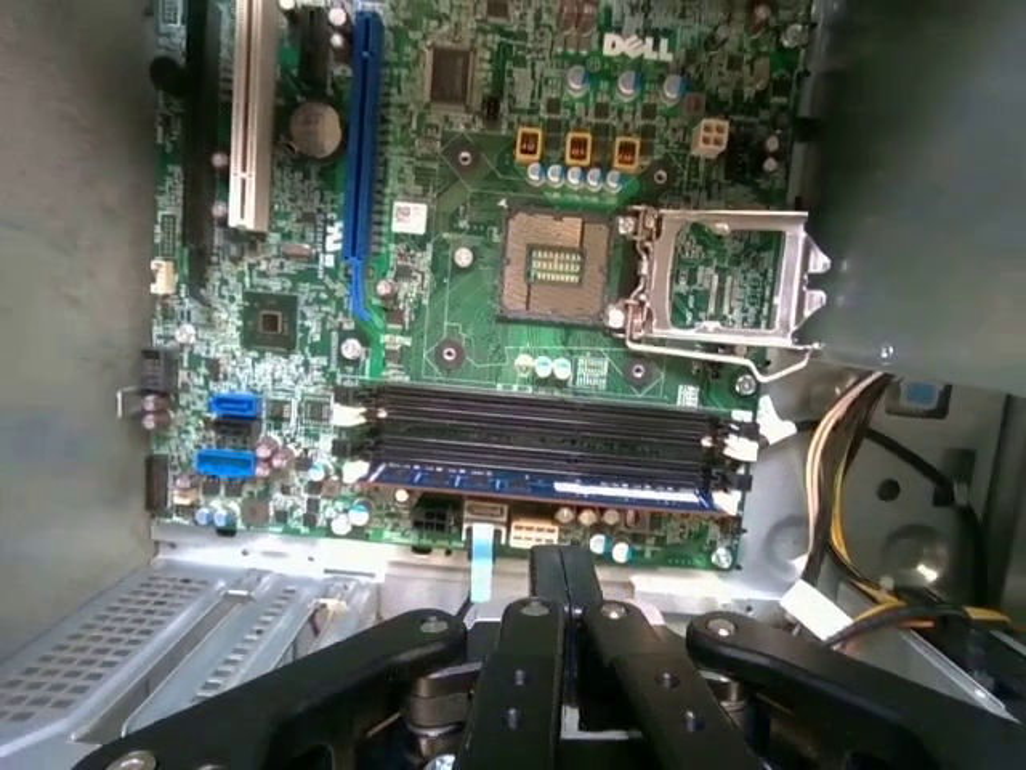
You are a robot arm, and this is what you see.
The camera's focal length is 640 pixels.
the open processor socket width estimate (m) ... 0.040
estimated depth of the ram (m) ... 0.244
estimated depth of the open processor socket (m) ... 0.246
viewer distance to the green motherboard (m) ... 0.245
